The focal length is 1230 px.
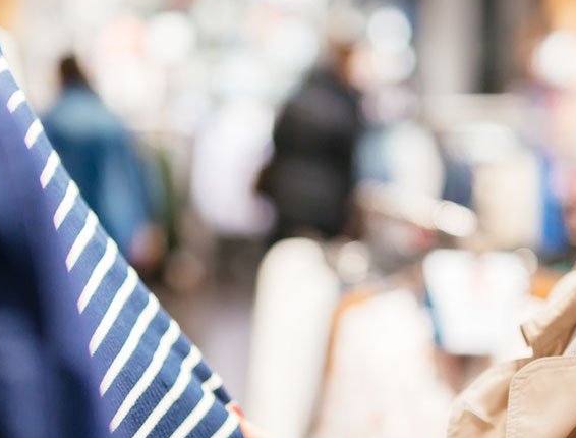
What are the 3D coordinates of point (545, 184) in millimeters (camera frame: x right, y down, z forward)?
(1154, -153, 5448)

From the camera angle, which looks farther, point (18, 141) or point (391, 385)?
point (391, 385)

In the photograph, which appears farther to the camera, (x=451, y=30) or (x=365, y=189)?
(x=451, y=30)

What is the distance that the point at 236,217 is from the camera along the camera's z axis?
918 centimetres

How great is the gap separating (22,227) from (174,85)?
10420 mm

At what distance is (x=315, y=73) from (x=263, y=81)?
5.07m

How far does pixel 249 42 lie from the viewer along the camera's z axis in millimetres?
11006

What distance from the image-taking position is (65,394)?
59 centimetres

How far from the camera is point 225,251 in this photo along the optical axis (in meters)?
9.86

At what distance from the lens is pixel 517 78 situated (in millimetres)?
10058

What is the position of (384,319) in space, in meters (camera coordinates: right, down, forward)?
(0.20, 0.21, 2.61)

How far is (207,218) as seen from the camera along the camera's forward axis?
9.32 m

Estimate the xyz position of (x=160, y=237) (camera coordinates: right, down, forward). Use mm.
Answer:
(-845, 126, 8259)

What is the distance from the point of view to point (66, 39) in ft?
35.1

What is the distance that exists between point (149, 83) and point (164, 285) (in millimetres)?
2945

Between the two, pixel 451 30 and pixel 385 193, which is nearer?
pixel 385 193

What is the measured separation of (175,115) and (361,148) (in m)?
4.26

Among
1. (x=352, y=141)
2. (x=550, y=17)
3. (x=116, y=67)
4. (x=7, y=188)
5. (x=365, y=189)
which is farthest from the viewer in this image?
(x=116, y=67)

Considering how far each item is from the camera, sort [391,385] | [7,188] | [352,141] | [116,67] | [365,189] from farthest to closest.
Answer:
[116,67]
[352,141]
[365,189]
[391,385]
[7,188]

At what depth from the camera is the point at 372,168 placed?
6624 millimetres

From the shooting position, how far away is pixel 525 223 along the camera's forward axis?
17.8 ft

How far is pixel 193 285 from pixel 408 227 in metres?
4.90

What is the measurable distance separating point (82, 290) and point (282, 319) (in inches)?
69.4
